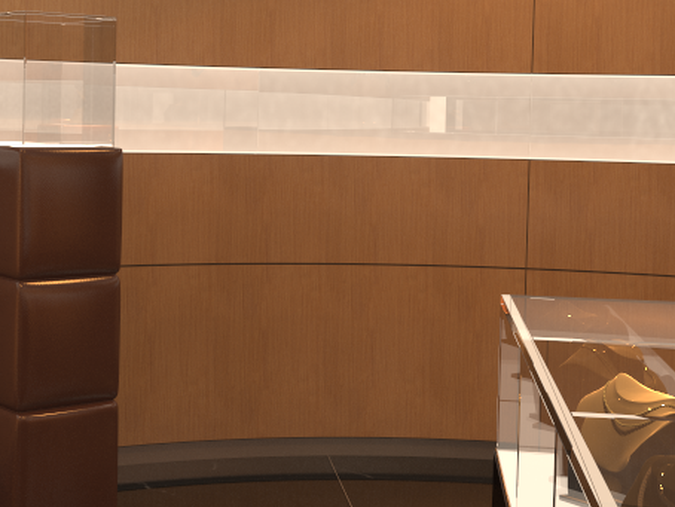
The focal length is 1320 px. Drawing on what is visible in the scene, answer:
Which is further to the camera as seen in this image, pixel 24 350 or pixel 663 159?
pixel 663 159

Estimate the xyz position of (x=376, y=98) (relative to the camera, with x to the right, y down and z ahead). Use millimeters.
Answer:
(185, -733, 6255)

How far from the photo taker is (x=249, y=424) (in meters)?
6.28

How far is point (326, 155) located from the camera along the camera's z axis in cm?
624

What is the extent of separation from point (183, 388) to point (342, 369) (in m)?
0.77

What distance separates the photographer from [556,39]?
6.23 metres

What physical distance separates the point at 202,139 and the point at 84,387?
1.54m

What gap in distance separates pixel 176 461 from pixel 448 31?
2392mm

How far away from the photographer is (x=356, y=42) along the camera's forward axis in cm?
620

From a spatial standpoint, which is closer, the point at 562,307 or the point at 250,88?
the point at 562,307

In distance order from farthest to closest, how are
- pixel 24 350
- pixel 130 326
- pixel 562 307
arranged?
pixel 130 326
pixel 24 350
pixel 562 307

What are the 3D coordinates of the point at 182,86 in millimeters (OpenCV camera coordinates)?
(-712, -764, 5988)

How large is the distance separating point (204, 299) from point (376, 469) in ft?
3.68

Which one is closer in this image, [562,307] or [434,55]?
[562,307]

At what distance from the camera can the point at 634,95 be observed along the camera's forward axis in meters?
6.20

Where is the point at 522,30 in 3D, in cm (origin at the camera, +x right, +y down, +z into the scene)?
(86, -105, 624)

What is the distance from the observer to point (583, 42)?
622cm

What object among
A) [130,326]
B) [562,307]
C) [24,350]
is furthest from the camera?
[130,326]

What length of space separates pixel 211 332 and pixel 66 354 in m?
1.35

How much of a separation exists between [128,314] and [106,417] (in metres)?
1.00

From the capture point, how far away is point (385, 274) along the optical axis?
6.35m

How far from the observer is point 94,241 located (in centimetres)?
493

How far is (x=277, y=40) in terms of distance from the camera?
612 cm
